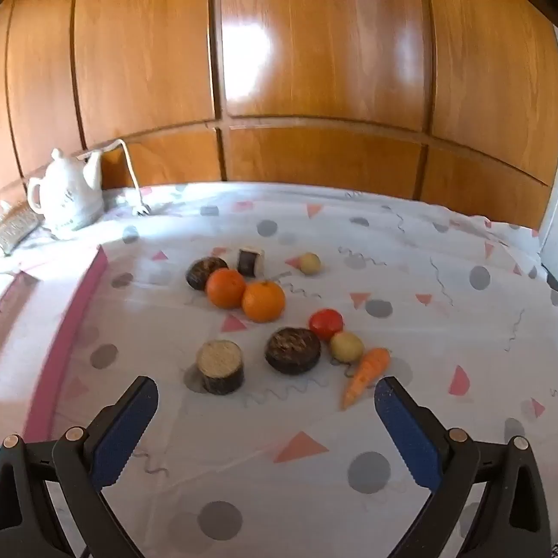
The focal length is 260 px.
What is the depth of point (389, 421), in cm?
8.6
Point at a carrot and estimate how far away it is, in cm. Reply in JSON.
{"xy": [374, 361], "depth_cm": 18.9}
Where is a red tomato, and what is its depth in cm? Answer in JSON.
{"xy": [325, 322], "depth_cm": 22.0}
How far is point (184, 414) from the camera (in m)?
0.174
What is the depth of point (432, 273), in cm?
28.7
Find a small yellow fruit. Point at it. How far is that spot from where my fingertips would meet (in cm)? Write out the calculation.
Where the fingertips would meet: at (268, 371), depth ≈ 12.9 cm
Small yellow fruit: at (346, 345), depth ≈ 20.2 cm
Ahead = object depth - fingertip depth = 20.2 - 12.9 = 7.3 cm
Right of the fingertips ≈ 6.3 cm
Down from the fingertips ≈ 0.1 cm
Total distance = sqrt(ahead^2 + right^2 + down^2) = sqrt(7.3^2 + 6.3^2 + 0.1^2) = 9.6 cm
